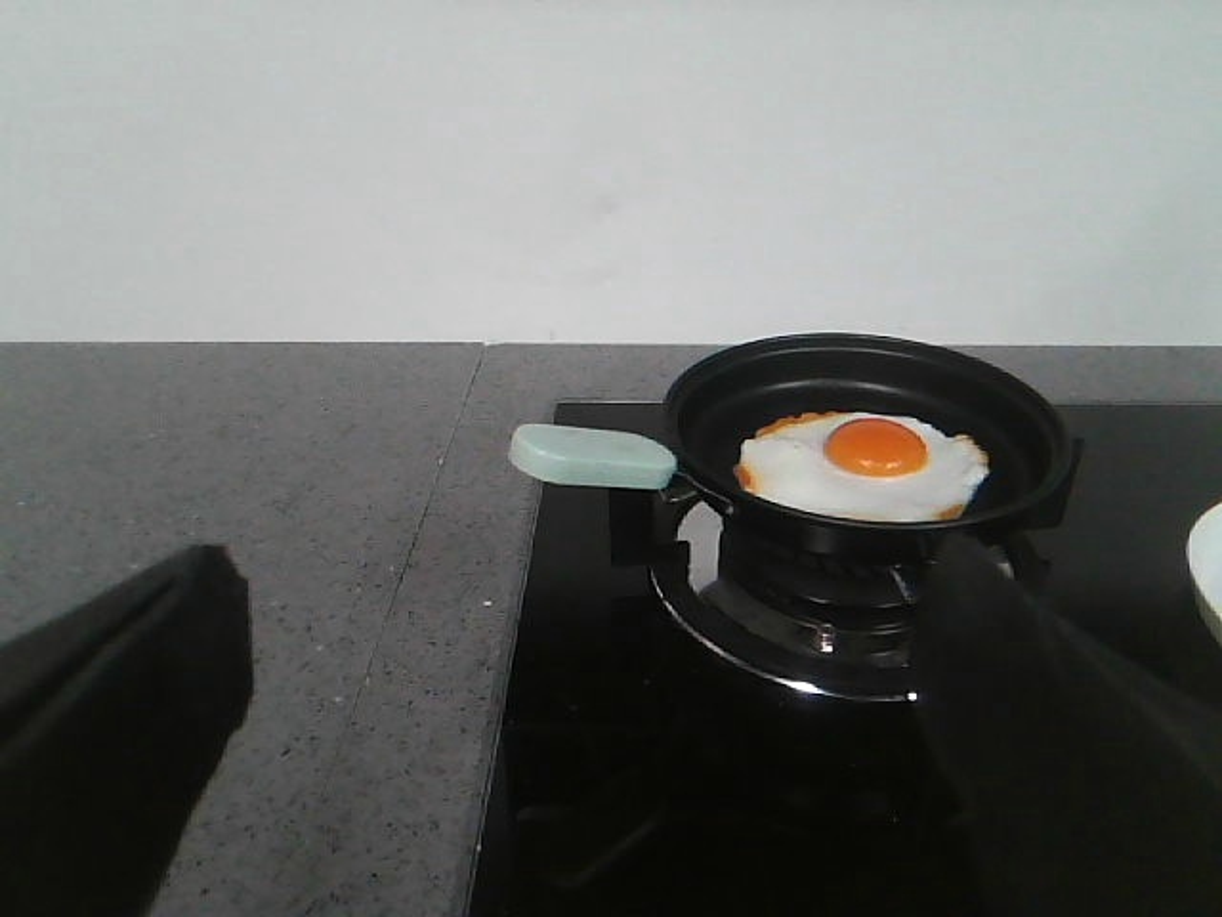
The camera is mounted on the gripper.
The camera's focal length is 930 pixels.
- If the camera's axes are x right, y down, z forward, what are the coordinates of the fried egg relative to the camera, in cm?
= (9.9, 2.1, 39.1)
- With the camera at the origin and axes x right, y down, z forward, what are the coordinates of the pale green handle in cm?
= (-2.0, 1.3, 32.2)
